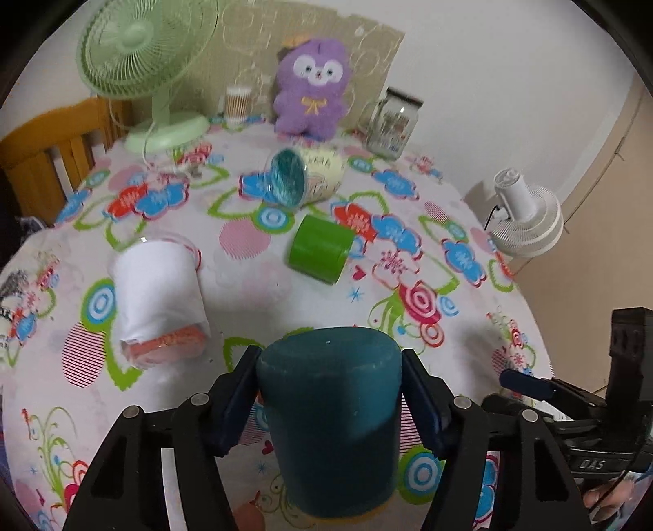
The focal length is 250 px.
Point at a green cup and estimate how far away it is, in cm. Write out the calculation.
Location: (320, 254)
Endpoints: (309, 276), (330, 221)
Size in the image = sqrt((330 - 309)^2 + (276 - 221)^2) = 59 px
True size ≈ 5.2 cm
Depth = focal length * true size / size in the image = 250 * 5.2 / 59 = 22.0 cm
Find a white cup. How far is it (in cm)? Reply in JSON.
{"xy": [158, 298], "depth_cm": 12.2}
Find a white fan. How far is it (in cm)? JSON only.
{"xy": [526, 221], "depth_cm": 57.6}
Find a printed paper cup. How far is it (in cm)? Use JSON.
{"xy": [306, 181], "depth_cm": 24.6}
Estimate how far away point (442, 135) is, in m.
0.555
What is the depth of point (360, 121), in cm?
50.3
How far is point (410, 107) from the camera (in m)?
0.360
